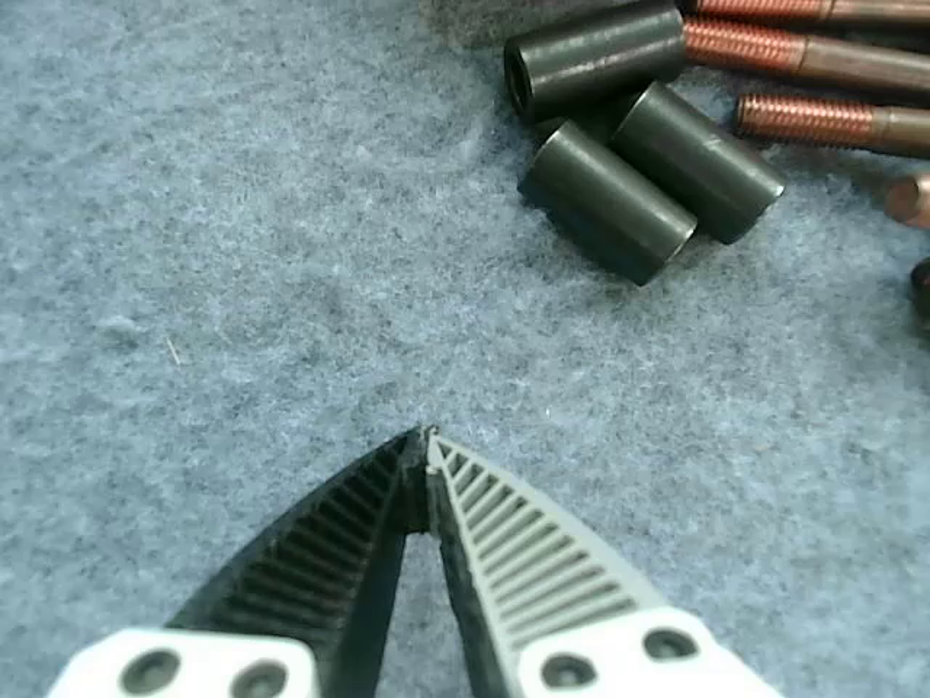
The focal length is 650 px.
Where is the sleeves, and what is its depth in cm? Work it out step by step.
Position in the image: (640, 162)
Edge pixels: (631, 103), (758, 217)
Apparent size = sqrt((758 - 631)^2 + (217 - 103)^2) = 171 px
Actual size: about 3.4 cm
Depth = focal length * actual size / apparent size = 650 * 3.4 / 171 = 12.9 cm
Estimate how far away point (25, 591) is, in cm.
13.2
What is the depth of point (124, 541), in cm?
13.3
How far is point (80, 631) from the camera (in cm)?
13.2
